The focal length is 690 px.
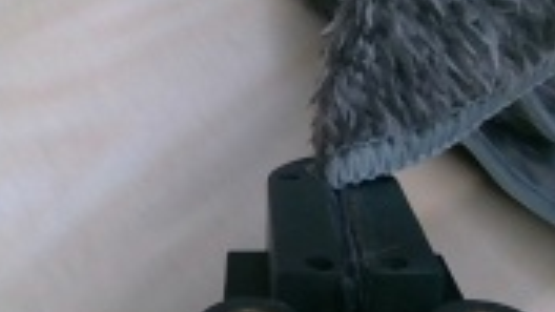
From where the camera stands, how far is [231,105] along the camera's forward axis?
15.9cm

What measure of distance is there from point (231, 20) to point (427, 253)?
103 millimetres

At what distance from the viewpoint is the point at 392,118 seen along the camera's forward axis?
0.103 m

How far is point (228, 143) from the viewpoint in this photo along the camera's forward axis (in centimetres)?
15.4

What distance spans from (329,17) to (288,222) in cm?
9.3

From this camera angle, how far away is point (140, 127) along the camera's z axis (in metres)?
0.153

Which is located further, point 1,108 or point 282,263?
point 1,108

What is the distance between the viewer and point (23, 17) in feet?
0.533

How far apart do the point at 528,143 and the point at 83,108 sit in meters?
0.101

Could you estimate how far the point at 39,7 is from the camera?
0.164 meters

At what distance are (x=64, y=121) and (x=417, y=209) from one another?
0.080 m

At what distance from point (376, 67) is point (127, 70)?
76mm

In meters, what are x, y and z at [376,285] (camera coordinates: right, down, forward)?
(0.011, 0.015, 0.078)

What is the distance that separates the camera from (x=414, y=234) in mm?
87

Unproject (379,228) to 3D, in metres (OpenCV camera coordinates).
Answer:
(0.013, 0.009, 0.089)

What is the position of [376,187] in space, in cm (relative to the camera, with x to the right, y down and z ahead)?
(1.5, 0.5, 10.2)

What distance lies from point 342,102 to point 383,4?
0.60 inches

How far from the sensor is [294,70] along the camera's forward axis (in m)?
0.165

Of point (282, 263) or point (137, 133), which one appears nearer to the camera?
point (282, 263)

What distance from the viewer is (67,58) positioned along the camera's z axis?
15.9 centimetres
